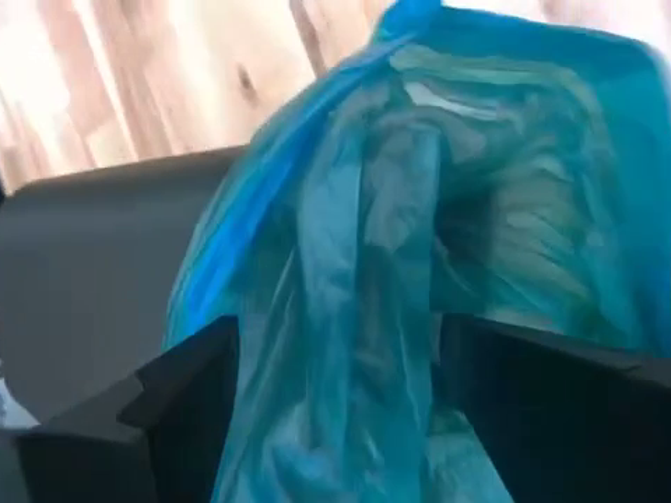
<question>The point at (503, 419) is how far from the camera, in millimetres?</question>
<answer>~90 mm</answer>
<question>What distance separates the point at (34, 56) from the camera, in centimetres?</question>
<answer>~40.0 cm</answer>
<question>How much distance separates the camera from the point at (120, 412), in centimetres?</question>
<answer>~5.8 cm</answer>
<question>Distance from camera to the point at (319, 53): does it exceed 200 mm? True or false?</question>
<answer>true</answer>
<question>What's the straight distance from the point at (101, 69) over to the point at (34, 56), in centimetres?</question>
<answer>~9.1 cm</answer>
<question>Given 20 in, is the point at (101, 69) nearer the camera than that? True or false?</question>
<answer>true</answer>
